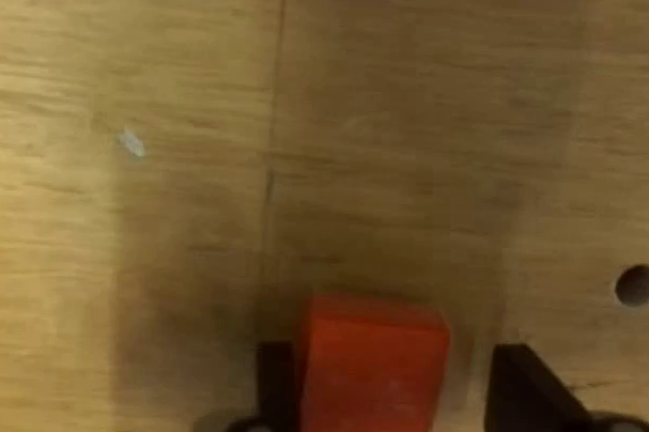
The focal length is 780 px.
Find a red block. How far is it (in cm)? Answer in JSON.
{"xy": [373, 342], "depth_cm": 14.5}
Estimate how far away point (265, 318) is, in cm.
17.1
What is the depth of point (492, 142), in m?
0.16
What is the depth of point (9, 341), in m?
0.17
